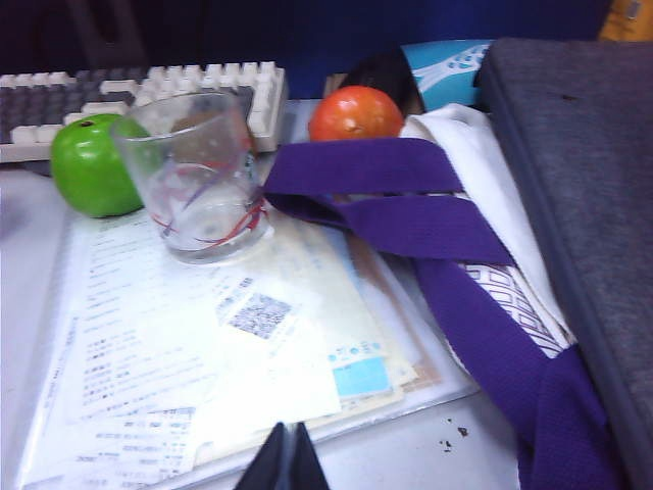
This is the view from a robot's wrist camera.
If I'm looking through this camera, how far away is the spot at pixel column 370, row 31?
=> 52.1 cm
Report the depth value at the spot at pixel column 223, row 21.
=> 50.6 cm
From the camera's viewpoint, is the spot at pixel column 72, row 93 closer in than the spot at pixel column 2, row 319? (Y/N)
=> N
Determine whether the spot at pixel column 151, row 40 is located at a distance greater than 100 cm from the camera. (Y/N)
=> N
